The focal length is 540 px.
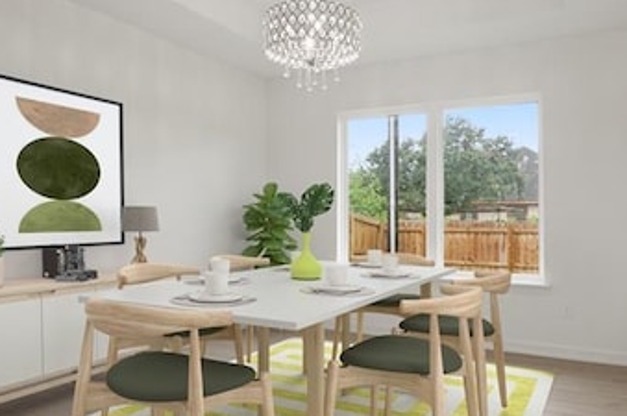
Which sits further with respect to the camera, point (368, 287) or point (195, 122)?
point (195, 122)

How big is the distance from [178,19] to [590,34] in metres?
3.11

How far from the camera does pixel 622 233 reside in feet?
12.9

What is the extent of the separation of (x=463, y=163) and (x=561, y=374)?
1.95 m

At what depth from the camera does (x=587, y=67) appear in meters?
4.11

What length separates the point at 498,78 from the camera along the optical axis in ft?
14.7

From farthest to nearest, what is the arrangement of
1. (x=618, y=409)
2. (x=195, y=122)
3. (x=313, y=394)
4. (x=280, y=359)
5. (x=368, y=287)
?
(x=195, y=122)
(x=280, y=359)
(x=618, y=409)
(x=368, y=287)
(x=313, y=394)

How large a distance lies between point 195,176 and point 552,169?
2990mm

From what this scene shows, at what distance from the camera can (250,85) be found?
215 inches

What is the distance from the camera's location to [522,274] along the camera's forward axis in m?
4.41

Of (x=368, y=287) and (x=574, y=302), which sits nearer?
(x=368, y=287)

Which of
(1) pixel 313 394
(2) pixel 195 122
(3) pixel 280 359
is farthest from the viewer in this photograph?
(2) pixel 195 122

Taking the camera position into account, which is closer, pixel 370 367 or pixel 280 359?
pixel 370 367

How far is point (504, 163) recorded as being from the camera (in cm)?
453

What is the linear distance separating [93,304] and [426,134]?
3653 millimetres

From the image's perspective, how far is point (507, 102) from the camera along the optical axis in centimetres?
450

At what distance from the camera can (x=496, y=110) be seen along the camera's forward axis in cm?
458

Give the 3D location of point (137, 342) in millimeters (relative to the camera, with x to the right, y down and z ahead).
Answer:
(-869, 680, 2705)

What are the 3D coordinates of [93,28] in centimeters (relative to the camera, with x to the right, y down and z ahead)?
(-152, -124, 395)

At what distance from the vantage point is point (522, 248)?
442 cm

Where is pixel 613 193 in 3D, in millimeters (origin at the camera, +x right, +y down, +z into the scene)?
(2289, -108, 3973)

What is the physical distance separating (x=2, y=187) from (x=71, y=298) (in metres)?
0.79

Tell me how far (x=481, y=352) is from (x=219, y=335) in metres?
1.35
